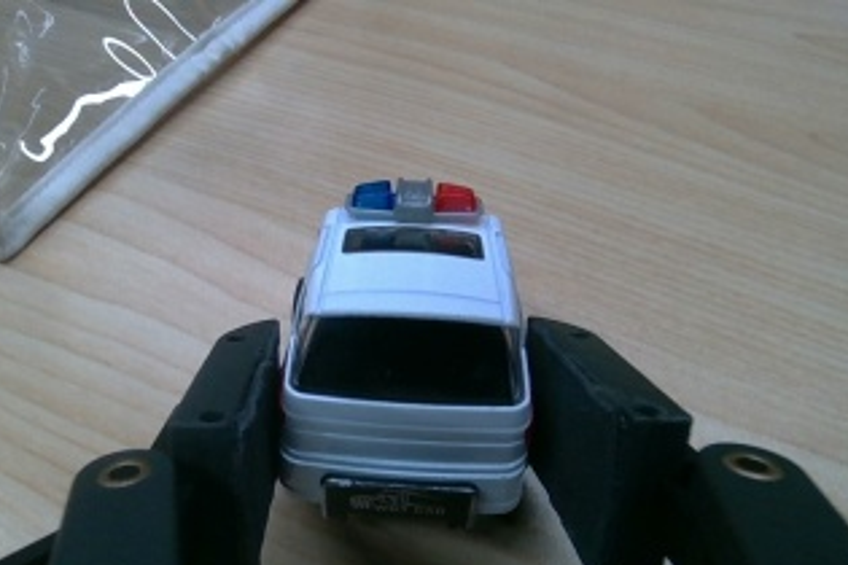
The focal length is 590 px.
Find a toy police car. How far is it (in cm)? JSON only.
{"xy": [405, 361], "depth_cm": 8.0}
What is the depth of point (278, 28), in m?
0.215
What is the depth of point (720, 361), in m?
0.128
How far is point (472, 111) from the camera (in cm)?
18.2
